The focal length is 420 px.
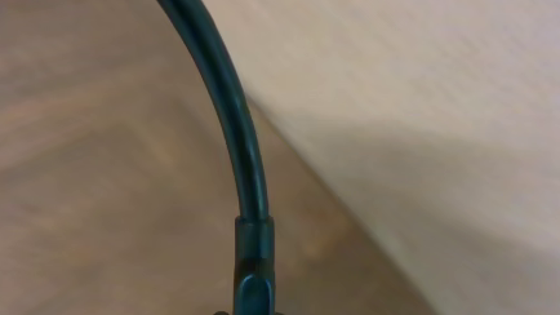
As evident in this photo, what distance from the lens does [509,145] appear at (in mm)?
166

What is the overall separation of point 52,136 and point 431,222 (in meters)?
0.169

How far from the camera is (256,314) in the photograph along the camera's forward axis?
0.246ft

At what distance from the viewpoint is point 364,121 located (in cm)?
19.7

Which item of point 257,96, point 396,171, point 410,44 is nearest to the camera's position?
point 410,44

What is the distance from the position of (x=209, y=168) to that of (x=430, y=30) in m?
0.106

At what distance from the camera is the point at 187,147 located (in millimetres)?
188

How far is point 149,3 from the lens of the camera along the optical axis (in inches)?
8.79

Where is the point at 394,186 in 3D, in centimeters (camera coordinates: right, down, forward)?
(5.3, 1.4, 20.1)

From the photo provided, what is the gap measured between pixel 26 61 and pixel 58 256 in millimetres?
88

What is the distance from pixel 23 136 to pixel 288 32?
12.4 centimetres

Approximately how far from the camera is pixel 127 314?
0.141m

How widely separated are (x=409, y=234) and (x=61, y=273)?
0.504 ft

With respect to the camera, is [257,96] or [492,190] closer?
[492,190]

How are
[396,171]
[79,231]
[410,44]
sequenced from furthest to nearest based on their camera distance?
[396,171] → [410,44] → [79,231]

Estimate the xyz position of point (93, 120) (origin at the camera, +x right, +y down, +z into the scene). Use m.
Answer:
(-0.079, -0.016, 0.174)

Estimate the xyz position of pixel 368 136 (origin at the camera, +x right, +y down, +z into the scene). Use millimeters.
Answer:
(41, -10, 198)

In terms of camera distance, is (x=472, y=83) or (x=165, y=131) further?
(x=165, y=131)

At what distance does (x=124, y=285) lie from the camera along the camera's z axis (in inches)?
5.74

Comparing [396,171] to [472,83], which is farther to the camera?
[396,171]

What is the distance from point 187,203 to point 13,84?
8.7 cm

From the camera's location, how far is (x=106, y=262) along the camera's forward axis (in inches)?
5.80

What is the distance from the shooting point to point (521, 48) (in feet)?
0.498
